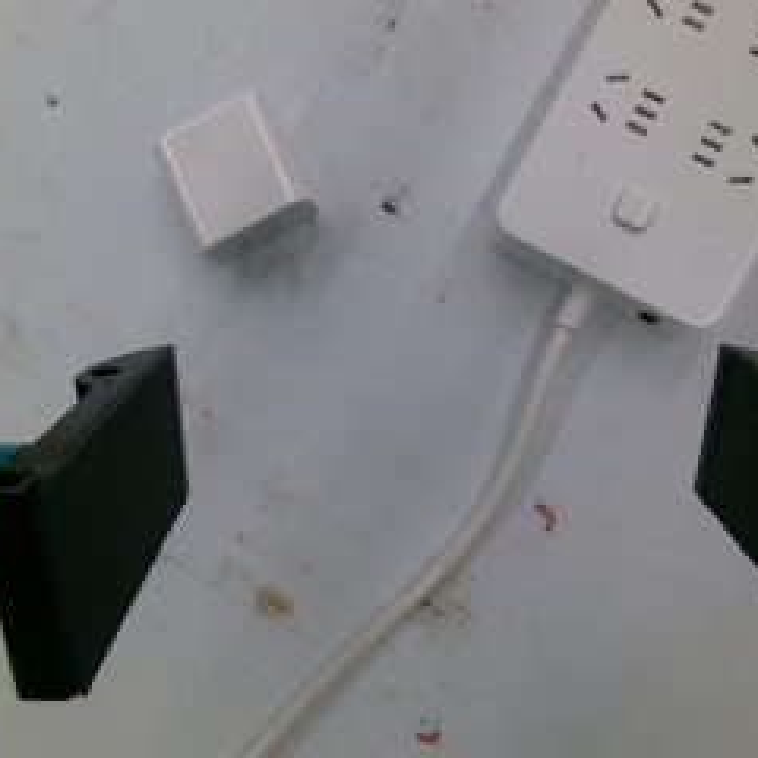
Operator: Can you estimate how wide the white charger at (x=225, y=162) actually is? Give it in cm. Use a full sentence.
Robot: From the image, the width of the white charger at (x=225, y=162) is estimated at 4.2cm.
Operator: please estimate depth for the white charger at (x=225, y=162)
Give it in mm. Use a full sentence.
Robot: The range from the camera to the white charger at (x=225, y=162) is 254mm.
